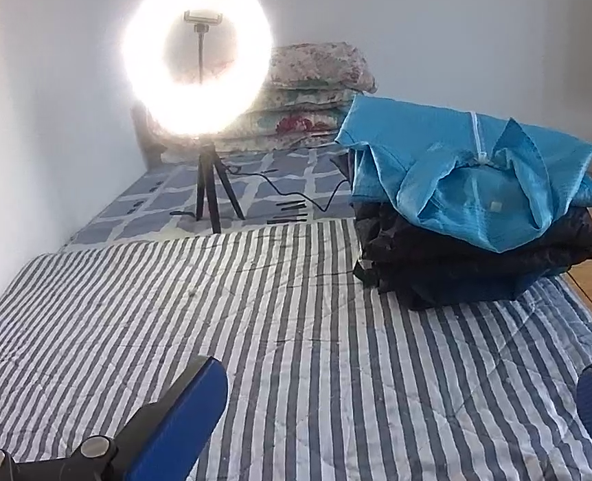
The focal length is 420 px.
Relative to the camera, the stacked clothes near (478, 260) sits at a depth of 45.7 cm.
Seen from the camera, the blue garment near (470, 178) lies at a depth of 46.2 cm.
Along the camera's viewing axis, the spot at pixel (28, 259) is 81.8 cm out.
The vector from the blue garment near (470, 178) to the stacked clothes near (478, 260) has a length of 9.7 cm.
